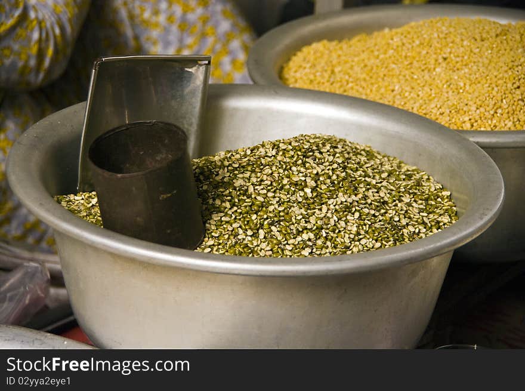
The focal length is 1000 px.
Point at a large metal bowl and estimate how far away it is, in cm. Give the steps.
Pixel: (258, 286)
Edges: (61, 250), (494, 218)
Size in the image = sqrt((494 - 61)**2 + (250 - 218)**2) = 434 px
True size ~ 37.8 cm
Depth = focal length * true size / size in the image = 1000 * 37.8 / 434 = 87.1 cm
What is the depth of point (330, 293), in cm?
84.3
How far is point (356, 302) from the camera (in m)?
0.857
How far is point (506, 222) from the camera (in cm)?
115.2
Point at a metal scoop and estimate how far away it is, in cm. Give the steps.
Pixel: (146, 145)
Edges: (144, 57), (148, 240)
Size in the image = sqrt((148 - 144)**2 + (240 - 57)**2) = 183 px
True size ~ 17.3 cm
Depth = focal length * true size / size in the image = 1000 * 17.3 / 183 = 94.5 cm
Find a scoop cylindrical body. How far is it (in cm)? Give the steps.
Pixel: (147, 183)
Edges: (117, 127), (183, 248)
Size in the image = sqrt((183 - 117)**2 + (248 - 127)**2) = 138 px
True size ~ 12.2 cm
Depth = focal length * true size / size in the image = 1000 * 12.2 / 138 = 88.4 cm
